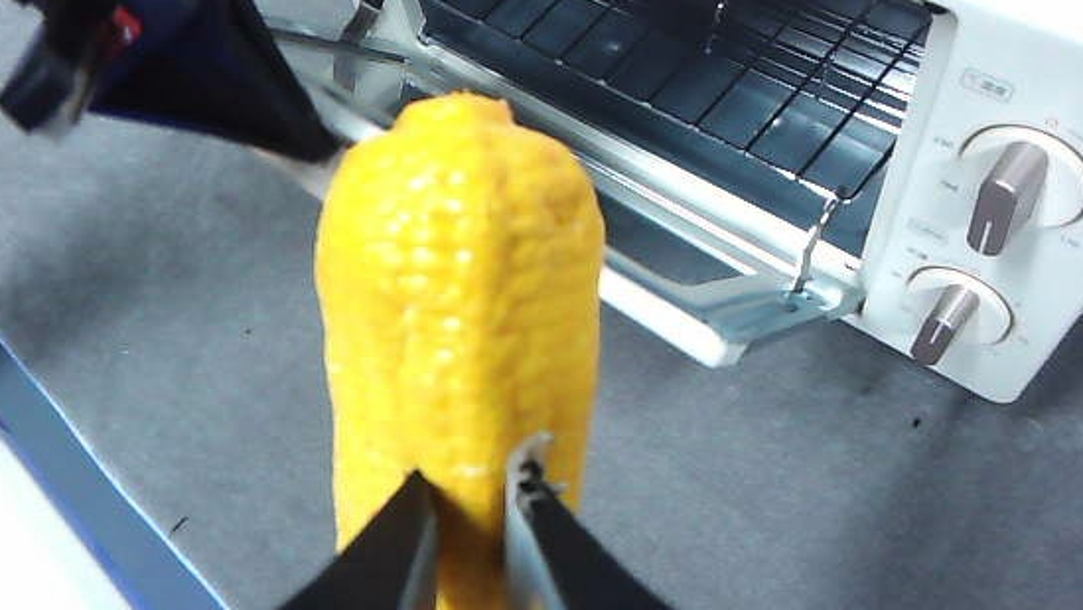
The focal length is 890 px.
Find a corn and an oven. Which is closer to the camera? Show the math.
Corn: at (462, 228), depth ≈ 11.5 cm
Oven: at (825, 119), depth ≈ 45.3 cm
Depths: 11.5 < 45.3
Closer to the camera: corn
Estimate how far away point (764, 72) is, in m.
0.471
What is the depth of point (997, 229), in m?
0.254
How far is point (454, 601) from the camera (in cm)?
13.0
